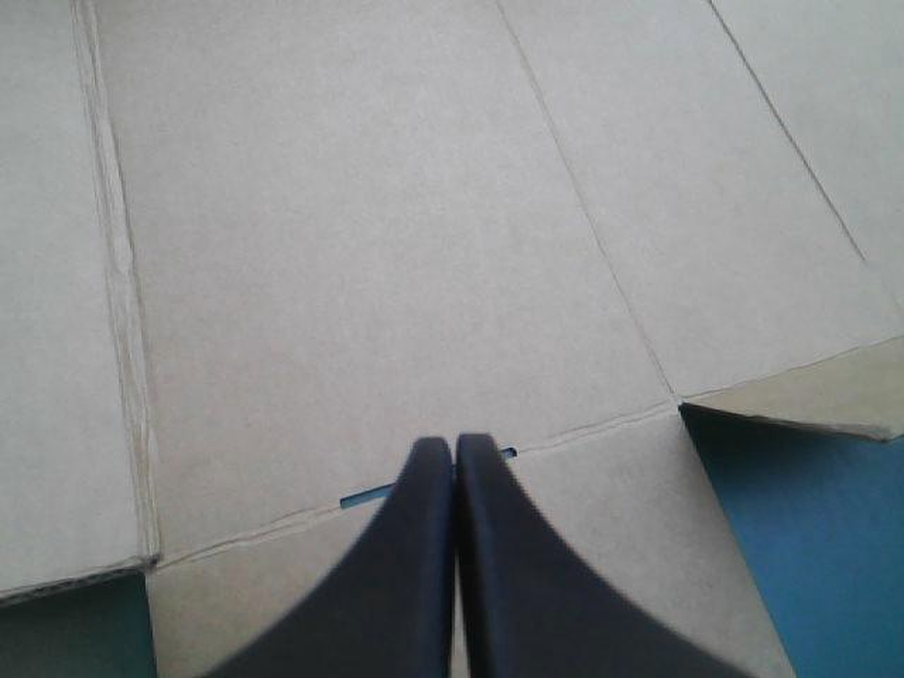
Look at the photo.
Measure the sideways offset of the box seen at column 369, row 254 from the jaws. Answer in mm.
28 millimetres left.
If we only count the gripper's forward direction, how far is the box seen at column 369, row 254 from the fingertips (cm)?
14 centimetres.
